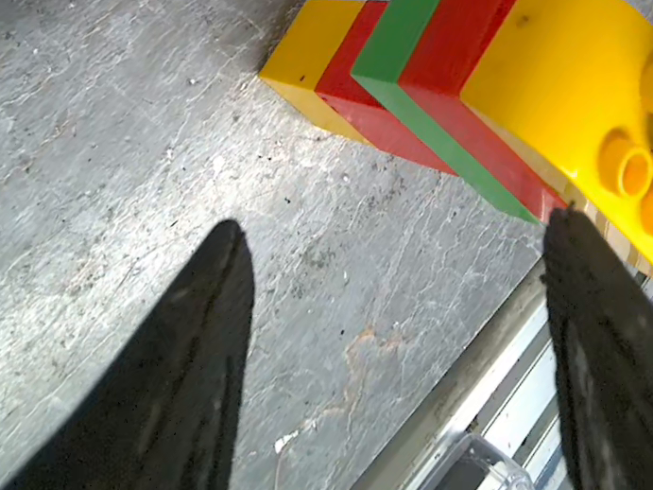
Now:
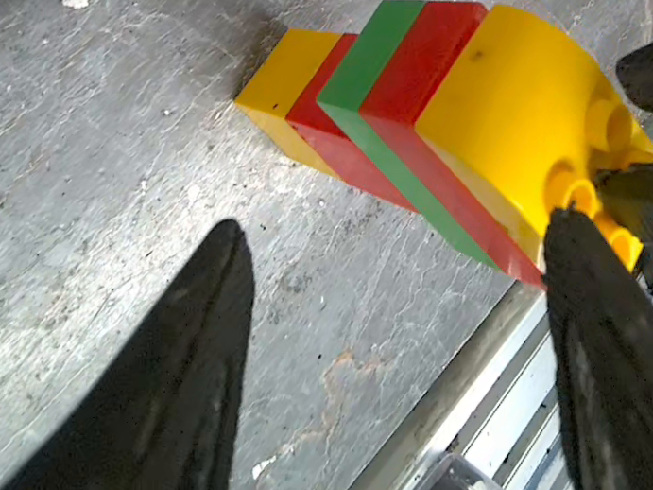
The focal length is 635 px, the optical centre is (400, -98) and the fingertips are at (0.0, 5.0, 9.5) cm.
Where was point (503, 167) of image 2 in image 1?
[552, 135]
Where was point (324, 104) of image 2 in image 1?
[357, 75]
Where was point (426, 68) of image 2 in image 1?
[468, 33]
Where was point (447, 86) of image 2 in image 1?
[492, 52]
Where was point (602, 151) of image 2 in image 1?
out of view
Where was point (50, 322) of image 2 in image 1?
[75, 289]
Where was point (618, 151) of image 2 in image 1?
out of view
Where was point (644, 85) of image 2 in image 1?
out of view
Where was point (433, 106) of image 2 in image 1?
[478, 72]
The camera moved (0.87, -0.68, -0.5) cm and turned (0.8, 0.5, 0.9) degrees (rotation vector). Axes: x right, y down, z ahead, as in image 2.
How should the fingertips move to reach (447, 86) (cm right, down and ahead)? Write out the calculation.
Same point in image 1: (492, 52)
Lens distortion: small
Without the rotation = (492, 52) rotated by (-0.8, -0.5, -0.9) degrees = (489, 60)
Disparity in x = 489 - 447 = 42 px
Pixels from centre = 489 - 400 = 89 px
Depth = (focal length * move right - pixels from centre * move ahead) / disparity = (635 * 0.87 - 89 * (-0.5)) / 42 = (552.45 - (-44.5)) / 42 = 596.95 / 42 = 14.2 cm
Right of the camera ≈ 1.0 cm
Down from the camera ≈ 3.8 cm
Offset = (right, down, depth) - fingertips = (1.0, 3.8, 14.2) - (0.0, 5.0, 9.5) = (1.0, -1.2, 4.7) cm
Would closing now pinch that exact spot? no
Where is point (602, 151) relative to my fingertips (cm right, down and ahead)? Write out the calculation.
Same point in image 1: out of view, so can't triangulate
Estimated depth ≈ 12.9 cm
Right of the camera ≈ 4.1 cm
Down from the camera ≈ 4.7 cm
Offset = (right, down, depth) - fingertips = (4.1, 4.7, 12.9) - (0.0, 5.0, 9.5) = (4.1, -0.3, 3.4) cm
Would closing now pinch that exact spot? no
